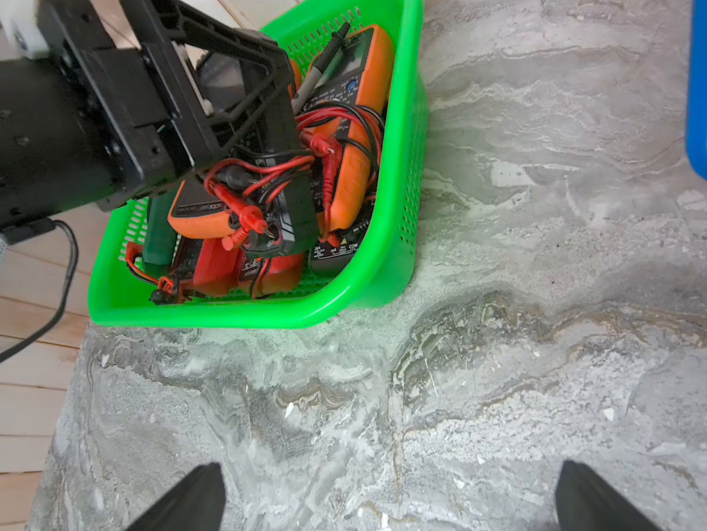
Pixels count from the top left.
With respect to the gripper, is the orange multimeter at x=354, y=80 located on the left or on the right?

left

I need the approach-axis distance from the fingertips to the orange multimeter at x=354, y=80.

9.9 in

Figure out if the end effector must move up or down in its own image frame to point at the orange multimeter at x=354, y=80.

up

